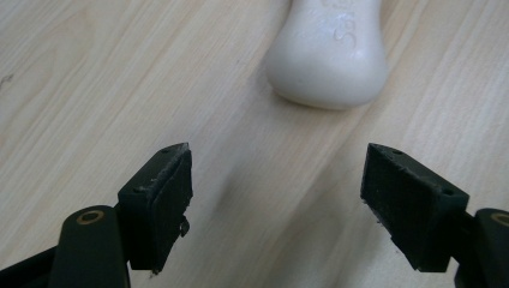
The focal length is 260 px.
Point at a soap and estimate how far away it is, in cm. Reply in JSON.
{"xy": [329, 51], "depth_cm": 10.3}
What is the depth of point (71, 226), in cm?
6.1
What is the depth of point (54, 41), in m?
0.16
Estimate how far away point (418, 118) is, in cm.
12.3
